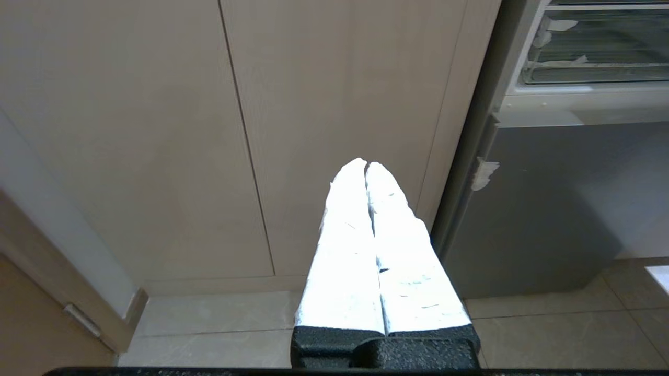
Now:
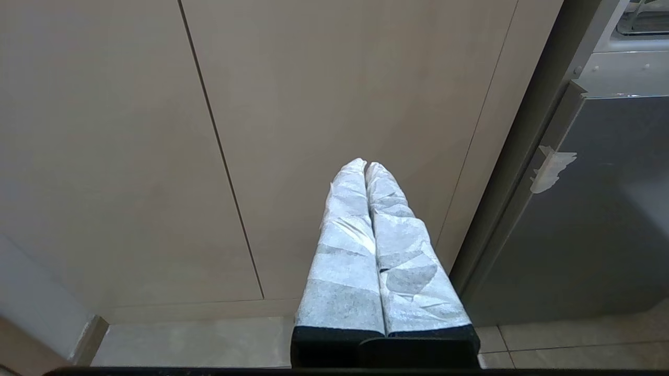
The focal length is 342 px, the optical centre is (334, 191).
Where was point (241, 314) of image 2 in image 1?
[256, 288]
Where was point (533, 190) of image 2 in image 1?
[473, 188]
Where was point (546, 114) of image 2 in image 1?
[479, 135]
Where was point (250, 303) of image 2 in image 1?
[263, 279]
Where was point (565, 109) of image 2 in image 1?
[489, 133]
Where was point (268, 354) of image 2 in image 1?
[278, 319]
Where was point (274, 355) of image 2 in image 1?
[283, 320]
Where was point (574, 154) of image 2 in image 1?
[497, 163]
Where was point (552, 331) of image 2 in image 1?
[507, 304]
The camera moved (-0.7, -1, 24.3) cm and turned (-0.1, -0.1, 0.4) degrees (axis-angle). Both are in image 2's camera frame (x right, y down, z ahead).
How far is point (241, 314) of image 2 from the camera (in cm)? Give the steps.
In image 1: (256, 288)
Lens distortion: small
Without the rotation = (256, 288) rotated by (0.1, 0.1, -0.4) degrees = (257, 288)
Disparity in y = 288 - 314 = -26 px
Pixels from centre = 288 - 191 = 97 px
Depth = (focal length · move down - pixels from centre · move ahead) / disparity = (342 · (-1) - 97 · 24.3) / (-26) = (-342 - 2357.1) / (-26) = -2699.1 / (-26) = 103.8 cm
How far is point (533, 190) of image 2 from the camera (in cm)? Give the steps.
In image 1: (473, 188)
Lens distortion: small
Without the rotation = (473, 188) rotated by (0.1, 0.1, -0.4) degrees = (474, 186)
Disparity in x = 474 - 533 = -59 px
Pixels from centre = 474 - 334 = 140 px
Depth = (focal length · move right - pixels from centre · move ahead) / disparity = (342 · (-0.7) - 140 · 24.3) / (-59) = (-239.4 - 3402) / (-59) = -3641.4 / (-59) = 61.7 cm
